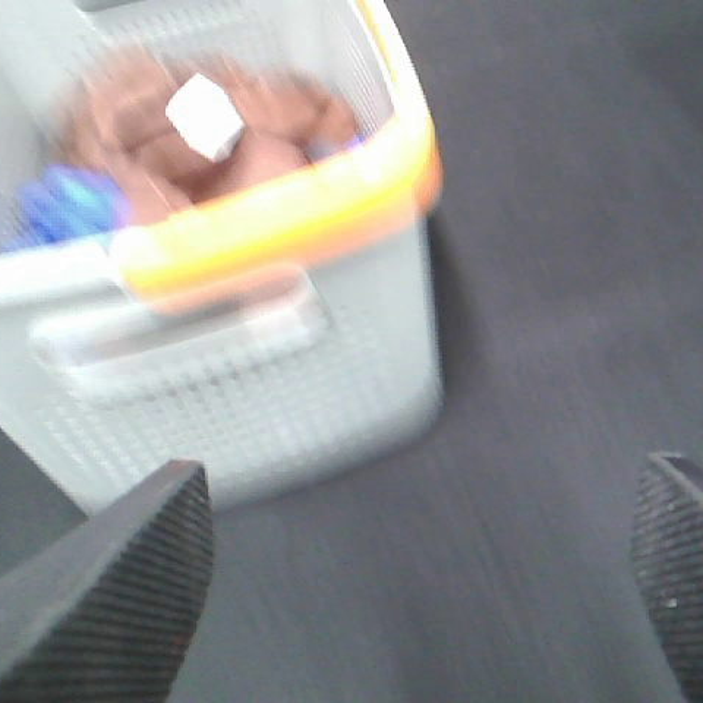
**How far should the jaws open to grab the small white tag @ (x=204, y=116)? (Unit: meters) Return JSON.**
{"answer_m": 0.052}

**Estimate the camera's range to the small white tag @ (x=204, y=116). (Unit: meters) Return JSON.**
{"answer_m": 0.455}

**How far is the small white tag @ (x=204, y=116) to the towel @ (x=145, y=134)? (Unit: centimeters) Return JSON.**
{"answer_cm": 4.7}

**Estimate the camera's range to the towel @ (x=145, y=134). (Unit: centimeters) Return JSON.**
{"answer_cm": 47.2}

